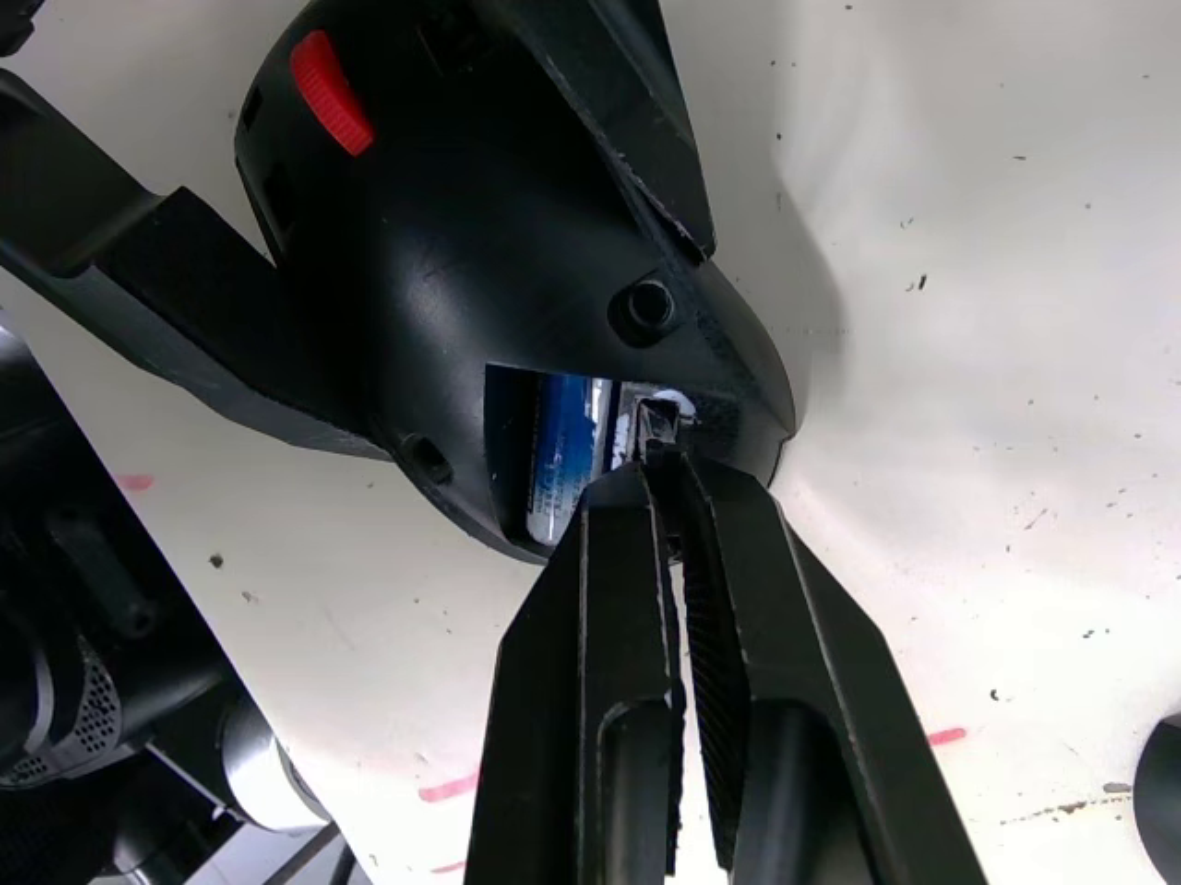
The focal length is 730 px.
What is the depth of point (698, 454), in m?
0.108
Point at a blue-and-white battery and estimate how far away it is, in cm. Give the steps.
Pixel: (572, 410)
Edges: (534, 457), (602, 464)
Apparent size = sqrt((602 - 534)^2 + (464 - 457)^2) = 68 px
Real size ≈ 1.1 cm
Distance from the camera = focal length * real size / apparent size = 730 * 1.1 / 68 = 11.8 cm
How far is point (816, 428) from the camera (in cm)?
12.2
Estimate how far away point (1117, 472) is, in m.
0.113
